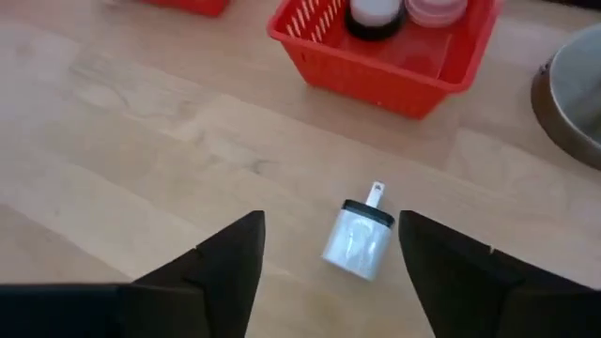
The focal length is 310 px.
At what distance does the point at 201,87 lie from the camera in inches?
9.42

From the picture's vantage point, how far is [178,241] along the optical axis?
197 mm

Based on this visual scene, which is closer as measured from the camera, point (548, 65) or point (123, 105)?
point (548, 65)

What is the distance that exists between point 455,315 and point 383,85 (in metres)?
0.130

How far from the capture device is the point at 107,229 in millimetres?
206

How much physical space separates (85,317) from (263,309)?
154 millimetres

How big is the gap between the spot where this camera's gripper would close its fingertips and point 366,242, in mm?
56

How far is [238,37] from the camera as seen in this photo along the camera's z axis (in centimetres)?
25.3

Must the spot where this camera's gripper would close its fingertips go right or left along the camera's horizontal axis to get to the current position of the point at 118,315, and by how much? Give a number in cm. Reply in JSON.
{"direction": "left", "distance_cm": 3.2}

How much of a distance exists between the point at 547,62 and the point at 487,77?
4.1cm

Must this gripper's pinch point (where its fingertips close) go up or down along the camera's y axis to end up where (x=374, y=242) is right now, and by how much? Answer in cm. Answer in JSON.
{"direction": "down", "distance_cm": 1.9}

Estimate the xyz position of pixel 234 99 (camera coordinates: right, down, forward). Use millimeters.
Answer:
(-52, -53, 231)

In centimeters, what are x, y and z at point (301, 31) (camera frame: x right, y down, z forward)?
(-0.1, -8.7, 19.0)

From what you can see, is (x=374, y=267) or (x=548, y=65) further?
(x=548, y=65)

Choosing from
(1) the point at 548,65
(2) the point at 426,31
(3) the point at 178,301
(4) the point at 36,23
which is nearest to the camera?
(3) the point at 178,301

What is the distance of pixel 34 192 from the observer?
8.75 inches

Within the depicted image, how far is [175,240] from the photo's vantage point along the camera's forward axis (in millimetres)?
197

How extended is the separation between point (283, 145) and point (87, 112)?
0.166 metres

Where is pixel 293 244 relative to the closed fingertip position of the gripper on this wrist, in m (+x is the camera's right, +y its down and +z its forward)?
(-0.016, 0.027, 0.078)

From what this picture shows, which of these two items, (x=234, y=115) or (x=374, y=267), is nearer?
(x=374, y=267)

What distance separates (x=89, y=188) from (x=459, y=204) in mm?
252

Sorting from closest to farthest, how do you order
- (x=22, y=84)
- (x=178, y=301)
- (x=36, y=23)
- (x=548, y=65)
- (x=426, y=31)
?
1. (x=178, y=301)
2. (x=548, y=65)
3. (x=426, y=31)
4. (x=22, y=84)
5. (x=36, y=23)

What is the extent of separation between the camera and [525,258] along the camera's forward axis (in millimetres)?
168

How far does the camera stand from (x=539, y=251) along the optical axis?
16.8cm

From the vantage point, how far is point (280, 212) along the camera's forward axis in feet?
0.640

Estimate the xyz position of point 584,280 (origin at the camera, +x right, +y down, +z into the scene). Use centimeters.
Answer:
(15.0, 5.9, 16.1)

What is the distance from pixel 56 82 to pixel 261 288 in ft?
0.816
